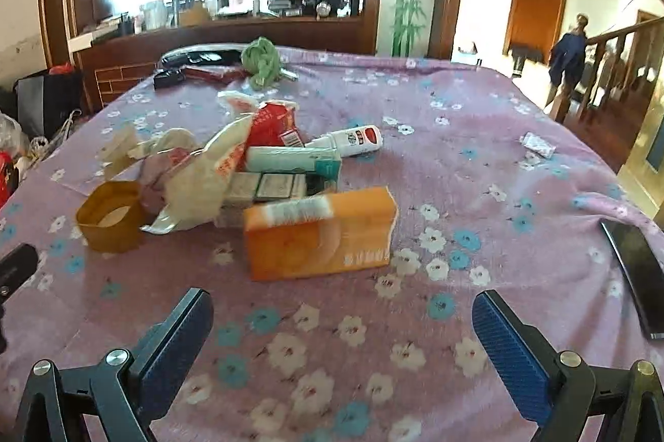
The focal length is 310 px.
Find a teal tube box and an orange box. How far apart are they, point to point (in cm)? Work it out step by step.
Teal tube box: at (293, 159), depth ≈ 24.6 cm
Orange box: at (319, 234), depth ≈ 20.7 cm
Difference in the image plane ≈ 6.0 cm
Depth difference = 24.6 - 20.7 = 3.9 cm
Straight-line distance = sqrt(difference in the image plane^2 + depth difference^2) = sqrt(6.0^2 + 3.9^2) = 7.2 cm
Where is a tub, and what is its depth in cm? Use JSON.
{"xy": [112, 215], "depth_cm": 24.1}
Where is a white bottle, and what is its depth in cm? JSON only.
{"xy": [352, 141], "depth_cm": 33.7}
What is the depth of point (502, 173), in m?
0.340
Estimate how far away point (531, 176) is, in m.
0.336
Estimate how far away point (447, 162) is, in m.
0.348
